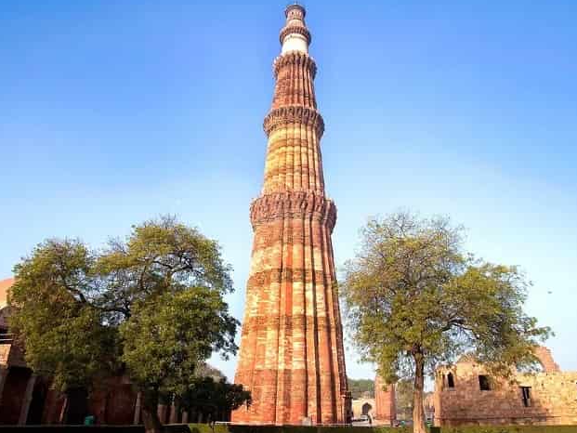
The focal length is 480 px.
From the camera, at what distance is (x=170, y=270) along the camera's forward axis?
21960 millimetres

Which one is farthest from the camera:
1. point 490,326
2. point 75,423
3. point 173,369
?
point 75,423

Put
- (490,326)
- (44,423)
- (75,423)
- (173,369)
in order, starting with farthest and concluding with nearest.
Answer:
(75,423), (44,423), (490,326), (173,369)

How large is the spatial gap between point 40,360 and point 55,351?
157 centimetres

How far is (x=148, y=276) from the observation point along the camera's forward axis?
21477mm

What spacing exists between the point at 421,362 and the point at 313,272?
1489 centimetres

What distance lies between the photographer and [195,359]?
1939cm

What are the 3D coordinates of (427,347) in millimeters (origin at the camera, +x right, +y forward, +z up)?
(6226, 21605, -5864)

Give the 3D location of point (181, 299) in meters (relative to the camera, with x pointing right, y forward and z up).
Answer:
(-4.27, 19.49, -3.33)

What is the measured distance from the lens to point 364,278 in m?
24.1

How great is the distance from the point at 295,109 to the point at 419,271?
917 inches

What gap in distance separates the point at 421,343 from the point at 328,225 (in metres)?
18.7

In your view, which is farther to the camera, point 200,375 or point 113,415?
point 113,415

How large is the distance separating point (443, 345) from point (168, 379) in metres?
12.0

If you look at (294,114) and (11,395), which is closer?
(11,395)

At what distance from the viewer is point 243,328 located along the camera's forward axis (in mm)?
36062

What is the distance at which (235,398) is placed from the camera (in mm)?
25102

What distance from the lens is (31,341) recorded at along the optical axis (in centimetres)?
2012

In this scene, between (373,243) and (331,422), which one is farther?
(331,422)

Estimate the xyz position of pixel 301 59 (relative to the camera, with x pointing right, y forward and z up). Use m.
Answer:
(1.26, 45.99, 15.07)

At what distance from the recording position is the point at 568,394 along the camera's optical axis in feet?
118

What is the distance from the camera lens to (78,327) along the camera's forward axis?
19448 mm

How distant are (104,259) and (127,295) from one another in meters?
1.85
